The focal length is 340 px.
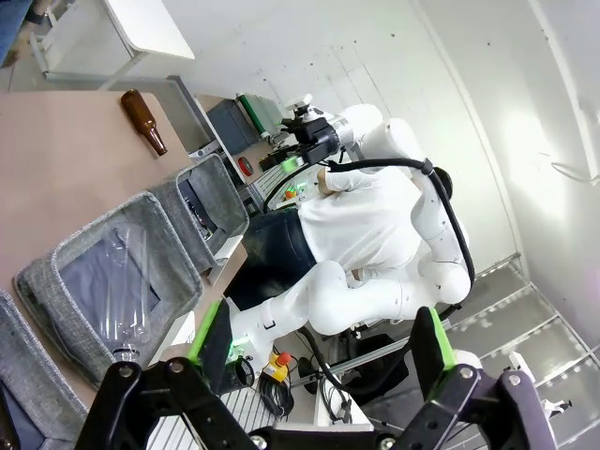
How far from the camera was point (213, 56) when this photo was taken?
3.193 meters

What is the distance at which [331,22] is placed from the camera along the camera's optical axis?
293.9cm

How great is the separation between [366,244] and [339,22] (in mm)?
2847

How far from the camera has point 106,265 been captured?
517mm

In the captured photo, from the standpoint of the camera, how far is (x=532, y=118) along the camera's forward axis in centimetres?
199.3

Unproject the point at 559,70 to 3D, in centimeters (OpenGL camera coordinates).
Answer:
(151.6, 93.1, -141.2)

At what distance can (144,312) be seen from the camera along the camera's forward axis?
1.817 ft

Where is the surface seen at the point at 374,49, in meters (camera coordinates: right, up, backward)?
(0.738, 1.796, -3.004)

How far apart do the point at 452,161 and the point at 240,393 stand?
3.188 metres

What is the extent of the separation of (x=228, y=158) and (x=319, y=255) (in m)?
1.055

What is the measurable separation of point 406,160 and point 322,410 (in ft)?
2.866

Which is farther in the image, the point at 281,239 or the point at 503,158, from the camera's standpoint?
the point at 503,158

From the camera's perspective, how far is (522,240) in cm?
313.8

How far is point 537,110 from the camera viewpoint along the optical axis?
1.873m

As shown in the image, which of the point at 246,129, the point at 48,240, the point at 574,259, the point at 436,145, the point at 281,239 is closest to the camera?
the point at 48,240

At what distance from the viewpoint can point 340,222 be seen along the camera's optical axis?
104.0cm

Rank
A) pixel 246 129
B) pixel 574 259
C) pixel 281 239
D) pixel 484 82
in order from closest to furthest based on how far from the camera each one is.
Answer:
1. pixel 281 239
2. pixel 246 129
3. pixel 574 259
4. pixel 484 82

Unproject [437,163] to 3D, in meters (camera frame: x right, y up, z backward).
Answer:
(1.426, 0.689, -3.304)

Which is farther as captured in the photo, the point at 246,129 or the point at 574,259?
the point at 574,259

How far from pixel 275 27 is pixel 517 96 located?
7.739 ft

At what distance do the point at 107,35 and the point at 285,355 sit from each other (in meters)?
2.043

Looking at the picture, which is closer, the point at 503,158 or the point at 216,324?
the point at 216,324

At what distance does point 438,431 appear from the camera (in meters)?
0.072
